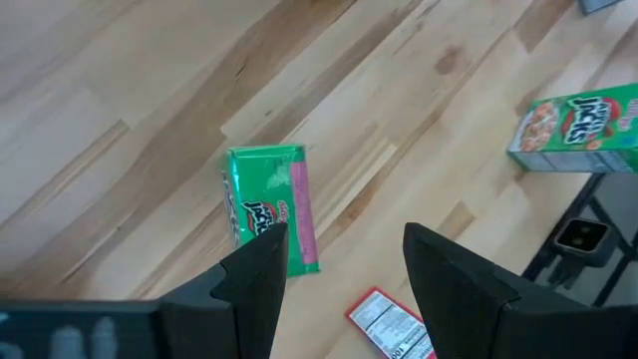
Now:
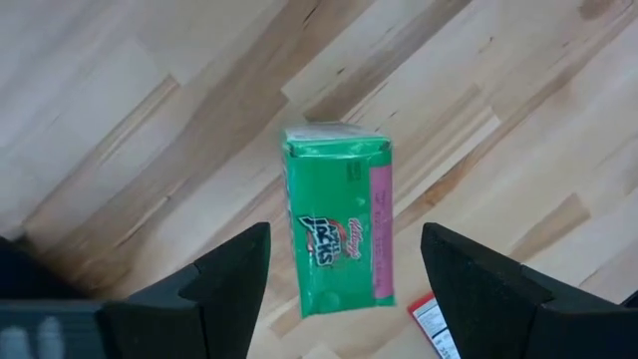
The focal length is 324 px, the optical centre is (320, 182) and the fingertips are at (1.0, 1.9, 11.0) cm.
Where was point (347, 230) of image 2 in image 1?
[277, 210]
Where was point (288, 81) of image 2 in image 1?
[226, 122]
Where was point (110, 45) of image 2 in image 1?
[63, 95]
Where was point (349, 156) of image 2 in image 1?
[274, 155]
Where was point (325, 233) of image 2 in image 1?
[261, 213]
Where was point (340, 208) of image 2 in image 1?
[270, 194]
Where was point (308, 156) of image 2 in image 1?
[245, 157]
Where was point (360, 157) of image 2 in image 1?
[282, 155]
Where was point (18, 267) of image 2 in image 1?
out of view
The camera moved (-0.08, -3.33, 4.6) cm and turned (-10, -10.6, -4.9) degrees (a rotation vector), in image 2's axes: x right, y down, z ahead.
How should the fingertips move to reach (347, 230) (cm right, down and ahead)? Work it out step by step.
In image 1: (277, 210)
Lens distortion: small
With the camera's turn undone = (277, 210) rotated by (10, 10.6, 4.9) degrees = (337, 152)
Disparity in y = 152 - 230 = -78 px
Pixels from centre = 152 - 182 = -30 px
Depth = (focal length · move down - pixels from centre · move ahead) / disparity = (324 · (-3.33) - (-30) · 4.6) / (-78) = (-1078.92 - (-138)) / (-78) = -940.92 / (-78) = 12.1 cm
Right of the camera = (x - centre x) · depth / focal length = (347 - 320) · 12.1 / 324 = 1.0 cm
Down from the camera = (y - centre y) · depth / focal length = (230 - 182) · 12.1 / 324 = 1.8 cm
Offset = (right, down, depth) - fingertips = (1.0, 1.8, 12.1) - (1.0, 1.9, 11.0) = (0.0, -0.1, 1.1) cm
Between the fingers? maybe
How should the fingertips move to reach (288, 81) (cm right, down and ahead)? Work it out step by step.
In image 1: (226, 122)
Lens distortion: small
With the camera's turn undone = (226, 122) rotated by (10, 10.6, 4.9) degrees = (293, 59)
Disparity in y = 59 - 81 = -22 px
Pixels from centre = 59 - 182 = -123 px
Depth = (focal length · move down - pixels from centre · move ahead) / disparity = (324 · (-3.33) - (-123) · 4.6) / (-22) = (-1078.92 - (-565.8)) / (-22) = -513.12 / (-22) = 23.3 cm
Right of the camera = (x - centre x) · depth / focal length = (288 - 320) · 23.3 / 324 = -2.3 cm
Down from the camera = (y - centre y) · depth / focal length = (81 - 182) · 23.3 / 324 = -7.3 cm
Offset = (right, down, depth) - fingertips = (-2.3, -7.3, 23.3) - (1.0, 1.9, 11.0) = (-3.3, -9.2, 12.3) cm
Between the fingers? no
